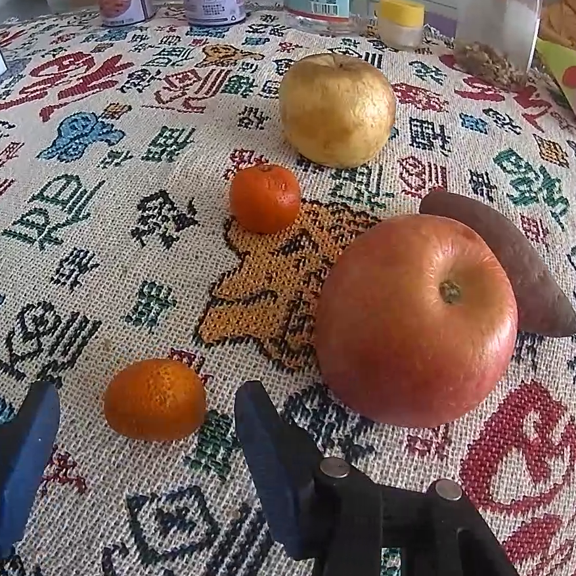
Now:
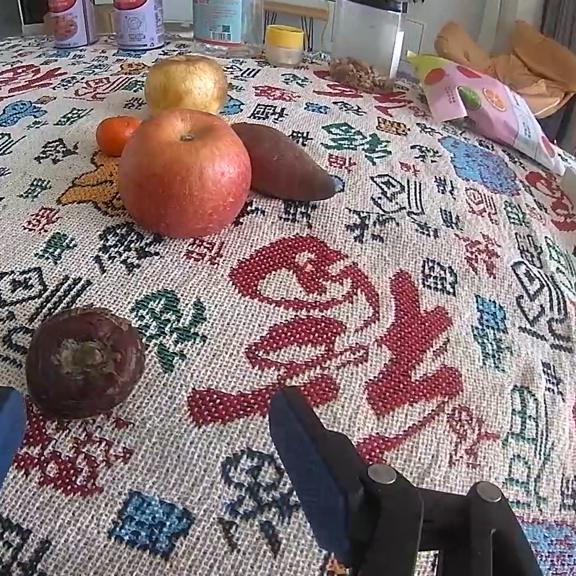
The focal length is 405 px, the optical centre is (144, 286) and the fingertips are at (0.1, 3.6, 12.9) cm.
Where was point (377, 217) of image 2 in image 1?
out of view
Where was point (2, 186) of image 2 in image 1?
[91, 294]
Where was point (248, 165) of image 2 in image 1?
[512, 320]
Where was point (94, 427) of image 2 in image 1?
out of view
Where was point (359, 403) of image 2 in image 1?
out of view
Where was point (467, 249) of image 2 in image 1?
out of view
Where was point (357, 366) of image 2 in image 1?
[562, 568]
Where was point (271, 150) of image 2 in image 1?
[514, 261]
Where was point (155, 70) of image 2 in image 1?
[295, 79]
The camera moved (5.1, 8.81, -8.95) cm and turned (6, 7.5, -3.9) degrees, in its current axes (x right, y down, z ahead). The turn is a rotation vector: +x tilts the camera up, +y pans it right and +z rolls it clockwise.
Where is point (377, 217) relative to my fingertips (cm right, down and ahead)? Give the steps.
In image 1: out of view, so can't triangulate
Estimated depth ≈ 19.9 cm
Right of the camera ≈ 13.1 cm
Down from the camera ≈ -3.9 cm
Offset = (right, down, depth) - fingertips = (13.1, -3.9, 19.9) - (0.1, 3.6, 12.9) = (13.0, -7.5, 7.0) cm
Would closing now pinch that exact spot? no
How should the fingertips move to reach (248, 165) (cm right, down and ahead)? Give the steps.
In image 1: (512, 320)
Lens distortion: too large to triangulate
Estimated depth ≈ 18.9 cm
Right of the camera ≈ 5.1 cm
Down from the camera ≈ -6.0 cm
Offset = (right, down, depth) - fingertips = (5.1, -6.0, 18.9) - (0.1, 3.6, 12.9) = (5.0, -9.6, 6.0) cm
Would closing now pinch that exact spot? no
